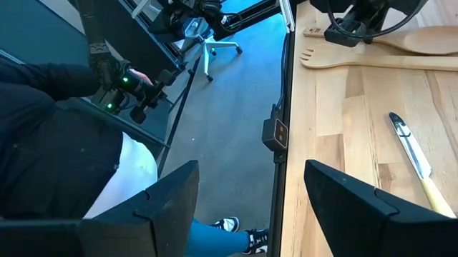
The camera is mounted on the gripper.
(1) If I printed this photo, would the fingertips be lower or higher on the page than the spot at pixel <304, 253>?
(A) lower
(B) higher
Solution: B
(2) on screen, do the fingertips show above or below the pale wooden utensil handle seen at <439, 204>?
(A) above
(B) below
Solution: A
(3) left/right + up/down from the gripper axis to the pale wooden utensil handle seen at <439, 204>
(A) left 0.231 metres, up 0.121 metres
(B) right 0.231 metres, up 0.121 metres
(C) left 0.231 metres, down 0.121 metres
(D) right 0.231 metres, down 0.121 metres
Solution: D
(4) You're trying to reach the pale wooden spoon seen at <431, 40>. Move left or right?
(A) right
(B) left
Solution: A
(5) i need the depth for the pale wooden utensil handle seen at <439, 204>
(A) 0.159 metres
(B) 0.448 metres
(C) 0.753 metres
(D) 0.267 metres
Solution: D
